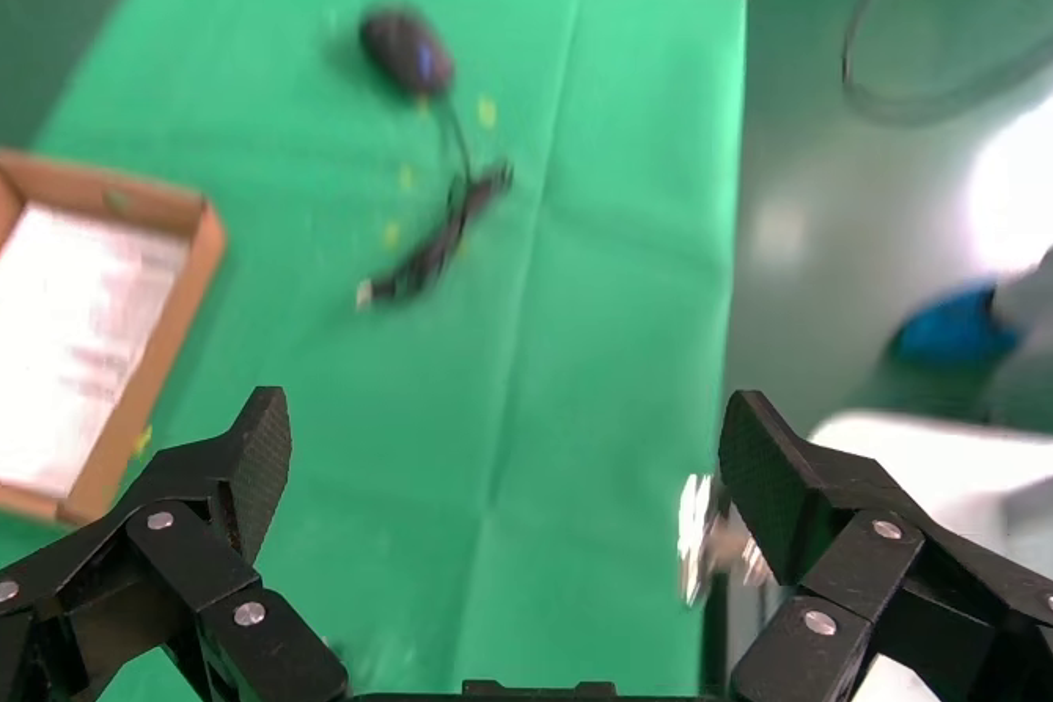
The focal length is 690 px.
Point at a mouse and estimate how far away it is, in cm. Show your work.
Position in the image: (409, 54)
Endpoints: (385, 74), (432, 27)
Size in the image = sqrt((432 - 385)^2 + (74 - 27)^2) = 66 px
Actual size: about 5.7 cm
Depth = focal length * actual size / size in the image = 690 * 5.7 / 66 = 59.6 cm
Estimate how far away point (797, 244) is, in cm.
61.6
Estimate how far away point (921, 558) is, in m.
0.10
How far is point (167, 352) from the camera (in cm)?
47.3
